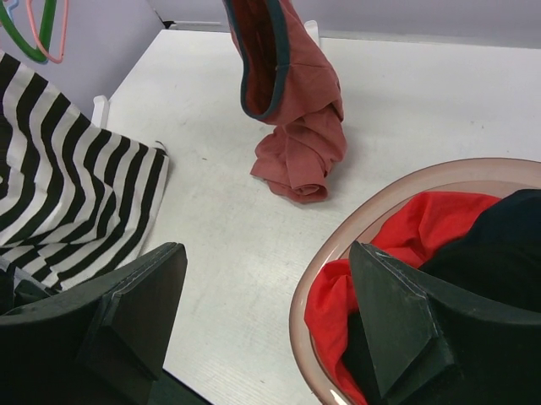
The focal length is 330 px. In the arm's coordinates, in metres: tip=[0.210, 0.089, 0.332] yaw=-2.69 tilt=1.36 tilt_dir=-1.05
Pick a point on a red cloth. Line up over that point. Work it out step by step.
Red cloth: at (290, 90)
Where the gripper would land: (334, 316)
Error right in the picture: about -0.025 m
Error up in the picture: about 0.272 m
Picture right, in the arm's axes = (cos(yaw), sin(yaw)) = (cos(-2.69), sin(-2.69)) = (-0.900, -0.436)
Picture up, in the arm's axes = (-sin(yaw), cos(yaw)) = (0.436, -0.900)
Move = error right * picture right + error up * picture up = -0.025 * (-0.900, -0.436) + 0.272 * (0.436, -0.900) = (0.141, -0.234) m
New position = tip + move = (0.210, 0.089) + (0.141, -0.234) = (0.351, -0.145) m
Distance to move = sqrt(0.141^2 + (-0.234)^2) = 0.273 m
Already lined up (within 0.02 m)? 0.273 >= 0.02, so no
